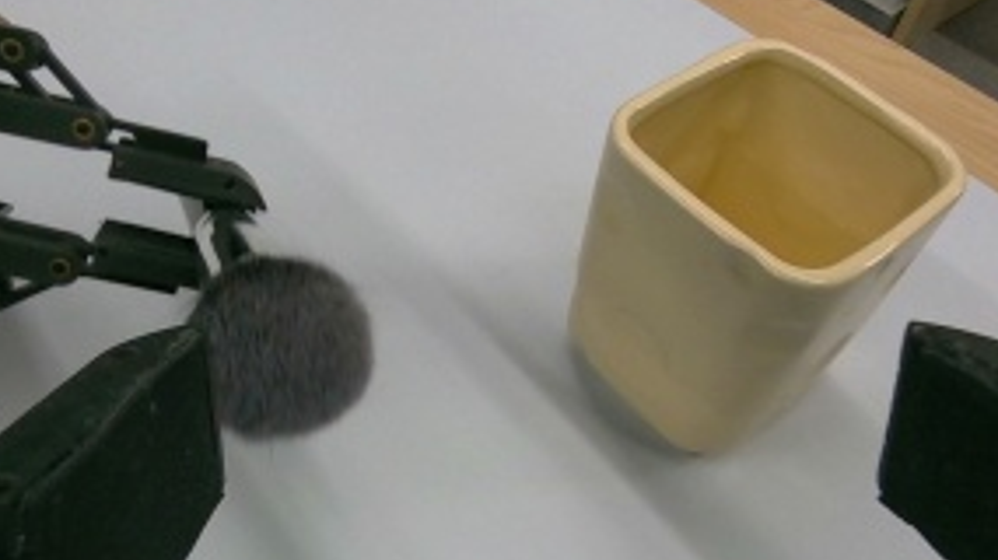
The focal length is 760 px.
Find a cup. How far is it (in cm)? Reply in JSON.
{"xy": [779, 190], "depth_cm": 26.9}
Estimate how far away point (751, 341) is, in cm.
20.6
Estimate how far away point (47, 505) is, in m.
0.060
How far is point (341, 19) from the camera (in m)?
0.423
